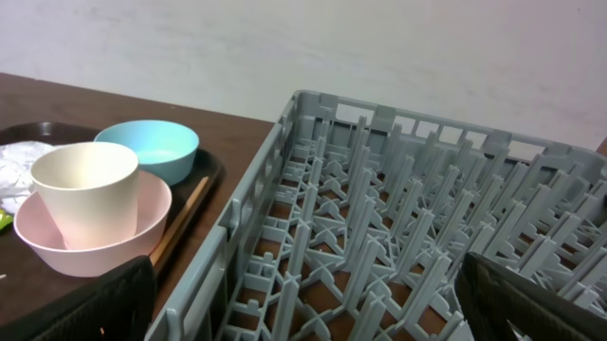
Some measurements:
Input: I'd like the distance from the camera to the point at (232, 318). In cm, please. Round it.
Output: Roughly 25 centimeters from the viewpoint.
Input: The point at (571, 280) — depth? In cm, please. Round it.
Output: Its depth is about 32 centimeters.
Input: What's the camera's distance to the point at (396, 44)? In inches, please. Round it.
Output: 21 inches from the camera.
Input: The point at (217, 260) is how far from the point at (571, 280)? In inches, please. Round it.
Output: Roughly 14 inches.
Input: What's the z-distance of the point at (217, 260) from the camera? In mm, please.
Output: That's 209 millimeters.
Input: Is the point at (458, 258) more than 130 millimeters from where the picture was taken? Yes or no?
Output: Yes
